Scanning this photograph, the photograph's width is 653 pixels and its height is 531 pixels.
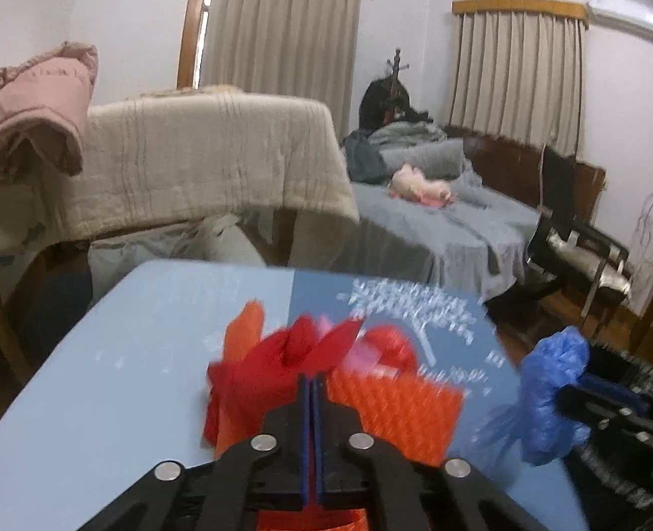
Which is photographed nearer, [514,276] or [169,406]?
[169,406]

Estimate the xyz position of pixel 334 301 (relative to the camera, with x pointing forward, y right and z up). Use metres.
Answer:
(0.424, 0.011, -0.049)

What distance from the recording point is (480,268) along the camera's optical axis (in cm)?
106.3

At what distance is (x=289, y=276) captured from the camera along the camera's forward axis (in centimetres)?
46.9

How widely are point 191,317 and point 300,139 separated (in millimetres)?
499

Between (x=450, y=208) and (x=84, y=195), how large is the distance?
1.325 metres

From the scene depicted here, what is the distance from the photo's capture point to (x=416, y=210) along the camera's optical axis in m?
1.158

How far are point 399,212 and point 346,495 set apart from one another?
108.9cm

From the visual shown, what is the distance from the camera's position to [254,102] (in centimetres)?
59.6

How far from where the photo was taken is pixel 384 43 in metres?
2.616

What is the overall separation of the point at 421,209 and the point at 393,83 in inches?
90.05

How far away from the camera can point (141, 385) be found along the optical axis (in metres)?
0.242

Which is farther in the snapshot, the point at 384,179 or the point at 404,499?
the point at 384,179

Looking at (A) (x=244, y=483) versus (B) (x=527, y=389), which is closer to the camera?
(A) (x=244, y=483)

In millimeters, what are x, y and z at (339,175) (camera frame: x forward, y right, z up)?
(705, 31, 212)

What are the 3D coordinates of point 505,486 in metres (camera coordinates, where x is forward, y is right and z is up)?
(0.182, 0.161, -0.183)

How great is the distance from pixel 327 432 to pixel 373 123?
10.489 feet

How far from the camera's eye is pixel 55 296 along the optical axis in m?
1.099

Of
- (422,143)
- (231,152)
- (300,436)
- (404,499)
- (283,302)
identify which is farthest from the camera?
(422,143)

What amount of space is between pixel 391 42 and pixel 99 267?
3361mm

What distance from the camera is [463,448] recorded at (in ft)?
0.733

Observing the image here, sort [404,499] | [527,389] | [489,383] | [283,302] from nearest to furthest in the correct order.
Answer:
[404,499] → [527,389] → [489,383] → [283,302]

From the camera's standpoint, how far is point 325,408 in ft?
0.311
